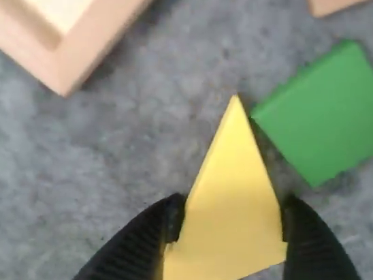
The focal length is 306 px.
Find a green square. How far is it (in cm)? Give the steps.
Position in the image: (330, 115)
Edge pixels: (299, 72), (359, 160)
Size in pixels = √((359 - 299)² + (160 - 72)²) = 107 px
Physical size ≈ 3.5 cm
Distance = focal length × physical size / size in pixels = 306 × 3.5 / 107 = 10.0 cm
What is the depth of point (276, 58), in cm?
9.5
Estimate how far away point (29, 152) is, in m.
0.108
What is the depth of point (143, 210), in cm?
11.9
